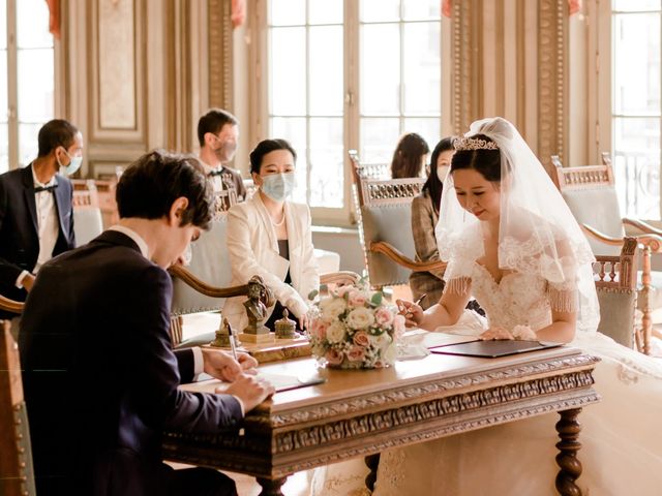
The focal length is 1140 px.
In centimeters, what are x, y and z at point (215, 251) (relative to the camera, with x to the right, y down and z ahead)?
(-51, 2, 504)

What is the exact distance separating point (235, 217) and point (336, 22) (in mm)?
3873

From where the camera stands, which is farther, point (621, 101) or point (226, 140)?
point (621, 101)

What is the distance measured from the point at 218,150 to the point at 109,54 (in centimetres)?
320

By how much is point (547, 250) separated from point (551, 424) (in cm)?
67

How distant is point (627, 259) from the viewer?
14.3 feet

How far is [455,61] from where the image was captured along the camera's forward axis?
771cm

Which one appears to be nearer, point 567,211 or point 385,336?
point 385,336

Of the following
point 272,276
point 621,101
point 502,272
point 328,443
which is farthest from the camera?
point 621,101

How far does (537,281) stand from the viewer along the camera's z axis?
3.68m

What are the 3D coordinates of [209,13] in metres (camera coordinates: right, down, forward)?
(-0.92, -1.78, 8.62)

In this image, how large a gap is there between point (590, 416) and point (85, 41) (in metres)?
6.83

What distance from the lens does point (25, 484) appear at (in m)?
1.96

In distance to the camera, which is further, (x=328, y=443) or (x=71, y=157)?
(x=71, y=157)

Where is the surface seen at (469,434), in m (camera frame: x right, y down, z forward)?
(0.40, 0.54, 3.26)

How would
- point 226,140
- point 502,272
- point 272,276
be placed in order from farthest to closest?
1. point 226,140
2. point 272,276
3. point 502,272

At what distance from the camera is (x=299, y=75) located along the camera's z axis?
8.52 meters

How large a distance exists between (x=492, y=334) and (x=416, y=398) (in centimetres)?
68

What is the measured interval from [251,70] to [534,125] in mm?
2386

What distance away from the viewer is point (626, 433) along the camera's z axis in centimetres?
326

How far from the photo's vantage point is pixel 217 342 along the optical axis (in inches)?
122

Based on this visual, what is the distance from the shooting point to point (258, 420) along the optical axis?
234cm

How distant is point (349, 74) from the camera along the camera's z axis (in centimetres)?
827
